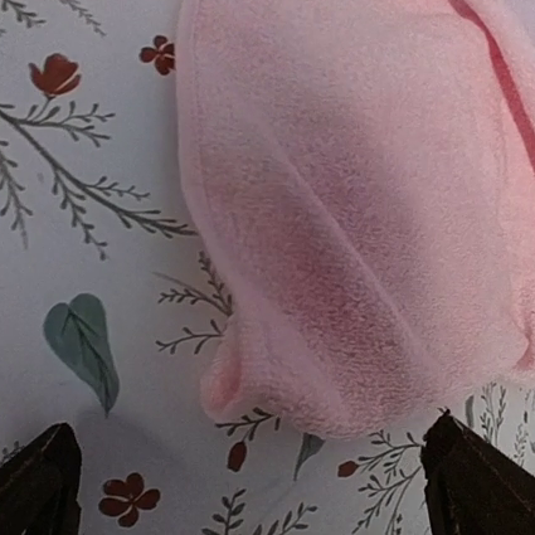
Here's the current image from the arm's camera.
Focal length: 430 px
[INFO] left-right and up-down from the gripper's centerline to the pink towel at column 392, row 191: 0.054 m right and 0.033 m up
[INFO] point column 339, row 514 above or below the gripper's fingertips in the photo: below
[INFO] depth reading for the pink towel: 0.158 m
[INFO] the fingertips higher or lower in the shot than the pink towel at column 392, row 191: lower
